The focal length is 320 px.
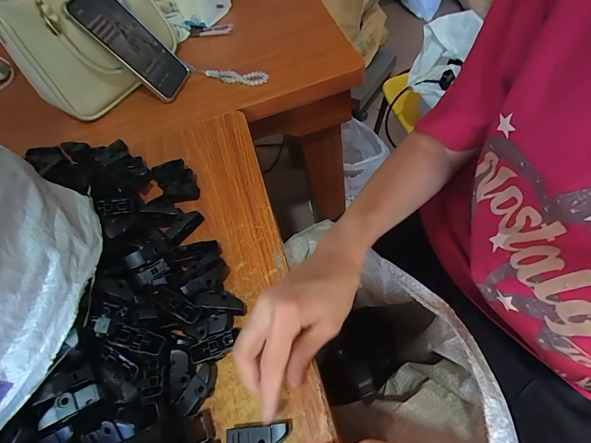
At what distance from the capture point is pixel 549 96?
8.23 inches

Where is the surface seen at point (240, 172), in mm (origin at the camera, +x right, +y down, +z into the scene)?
(-72, -63, 417)

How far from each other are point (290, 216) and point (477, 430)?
0.79m

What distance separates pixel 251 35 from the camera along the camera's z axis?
1.803ft

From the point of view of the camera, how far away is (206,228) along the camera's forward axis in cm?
38.3

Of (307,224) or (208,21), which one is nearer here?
(208,21)

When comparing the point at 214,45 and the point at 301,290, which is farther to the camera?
the point at 214,45

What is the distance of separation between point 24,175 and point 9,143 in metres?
0.38

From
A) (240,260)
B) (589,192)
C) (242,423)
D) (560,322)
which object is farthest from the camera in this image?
(240,260)

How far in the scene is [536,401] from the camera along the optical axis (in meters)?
0.33

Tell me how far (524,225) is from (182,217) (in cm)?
33.8

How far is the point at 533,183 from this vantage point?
0.782 feet

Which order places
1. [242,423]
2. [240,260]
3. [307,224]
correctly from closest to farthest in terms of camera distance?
1. [242,423]
2. [240,260]
3. [307,224]

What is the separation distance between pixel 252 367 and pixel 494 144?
26.7 cm

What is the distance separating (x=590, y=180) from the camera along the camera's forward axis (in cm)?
19.5

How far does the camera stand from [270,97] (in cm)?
48.5

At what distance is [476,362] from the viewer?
0.29 metres

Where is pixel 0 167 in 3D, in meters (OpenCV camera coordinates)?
(-0.240, -0.044, 0.261)

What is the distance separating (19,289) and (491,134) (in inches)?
15.26

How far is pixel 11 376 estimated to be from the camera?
0.23 metres

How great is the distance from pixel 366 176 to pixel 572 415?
624mm

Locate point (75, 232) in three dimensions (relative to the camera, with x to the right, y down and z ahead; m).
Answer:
(-0.202, 0.010, 0.294)

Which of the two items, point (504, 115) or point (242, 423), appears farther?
point (242, 423)
